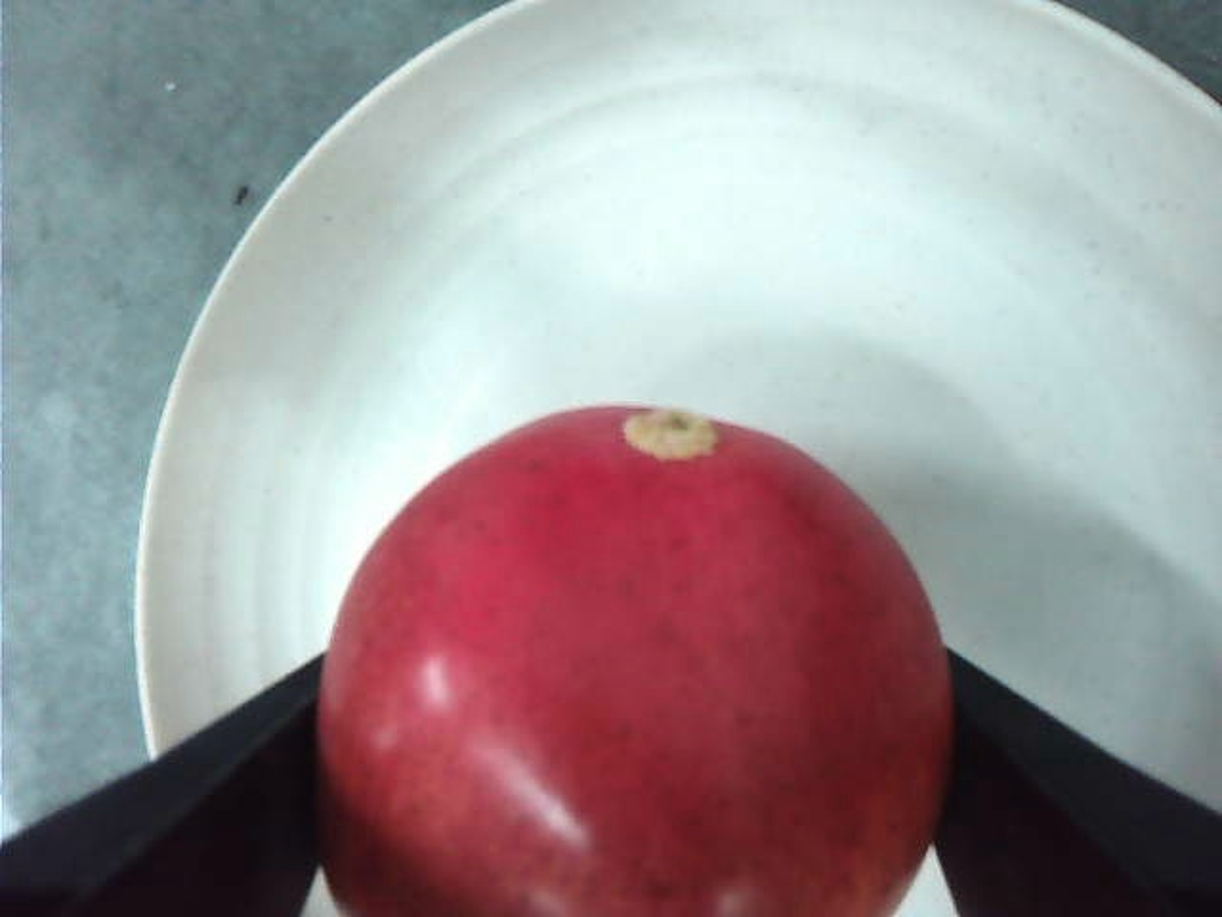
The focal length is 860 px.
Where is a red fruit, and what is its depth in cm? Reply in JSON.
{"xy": [634, 679], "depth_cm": 7.3}
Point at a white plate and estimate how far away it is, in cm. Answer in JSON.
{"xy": [902, 237], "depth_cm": 14.3}
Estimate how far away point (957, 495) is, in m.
0.138
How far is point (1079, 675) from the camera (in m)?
0.130
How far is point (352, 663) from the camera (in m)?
0.085
